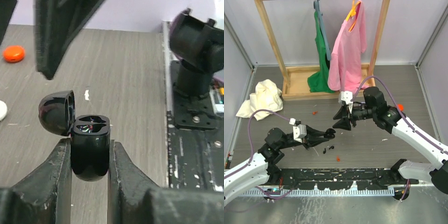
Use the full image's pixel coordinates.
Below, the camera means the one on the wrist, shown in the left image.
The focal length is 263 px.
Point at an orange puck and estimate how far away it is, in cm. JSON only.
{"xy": [14, 53], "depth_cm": 59.7}
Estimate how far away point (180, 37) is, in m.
0.416
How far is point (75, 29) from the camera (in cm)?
16.2
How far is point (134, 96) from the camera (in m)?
0.508
